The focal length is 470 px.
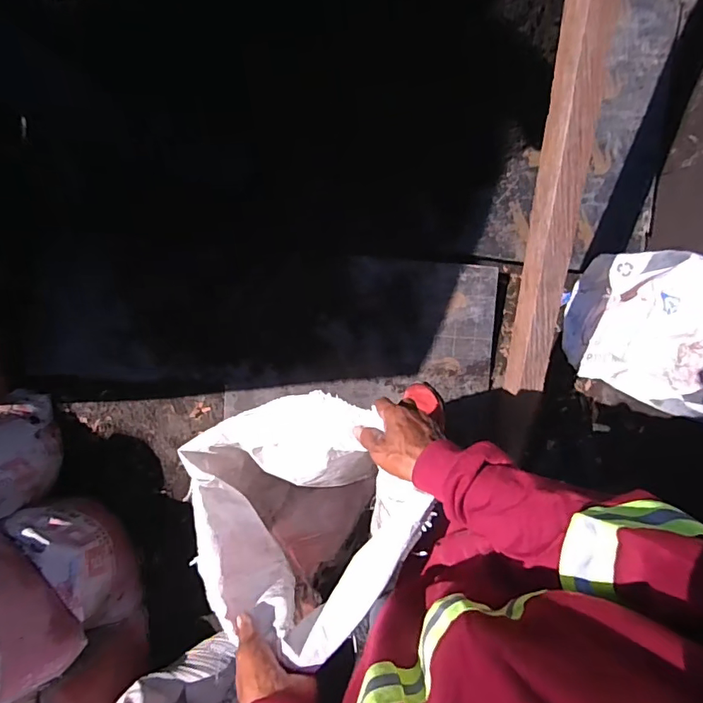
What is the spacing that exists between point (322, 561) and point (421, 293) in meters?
0.693

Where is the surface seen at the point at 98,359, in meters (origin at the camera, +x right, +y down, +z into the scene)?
(-0.687, 0.021, 1.283)

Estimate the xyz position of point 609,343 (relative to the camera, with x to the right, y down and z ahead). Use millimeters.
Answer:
(681, -21, 1244)

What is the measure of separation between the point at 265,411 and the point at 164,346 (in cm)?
75.8

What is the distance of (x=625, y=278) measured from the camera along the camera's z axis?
1166 millimetres

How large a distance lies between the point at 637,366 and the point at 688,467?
30.3 cm

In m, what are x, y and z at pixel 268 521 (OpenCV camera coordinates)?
(-0.148, 0.302, 0.840)

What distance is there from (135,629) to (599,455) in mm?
1321

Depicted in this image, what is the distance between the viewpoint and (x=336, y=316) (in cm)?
125.4

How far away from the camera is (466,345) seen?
125.0 cm

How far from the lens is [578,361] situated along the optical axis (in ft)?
4.136

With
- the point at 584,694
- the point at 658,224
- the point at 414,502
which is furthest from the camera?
the point at 658,224

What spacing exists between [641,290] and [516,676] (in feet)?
4.059

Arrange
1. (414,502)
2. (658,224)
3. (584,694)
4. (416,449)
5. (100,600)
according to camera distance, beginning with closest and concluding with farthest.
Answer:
(584,694), (416,449), (414,502), (100,600), (658,224)

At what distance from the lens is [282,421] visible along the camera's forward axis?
2.028 feet

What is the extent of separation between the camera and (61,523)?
1.052 m

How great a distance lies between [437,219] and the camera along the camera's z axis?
4.618 feet

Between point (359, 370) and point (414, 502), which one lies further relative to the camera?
point (359, 370)

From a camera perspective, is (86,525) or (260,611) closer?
(260,611)

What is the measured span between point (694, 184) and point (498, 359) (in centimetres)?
71.8

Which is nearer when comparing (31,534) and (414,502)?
(414,502)

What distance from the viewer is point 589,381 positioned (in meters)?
1.262

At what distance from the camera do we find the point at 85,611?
1036 millimetres
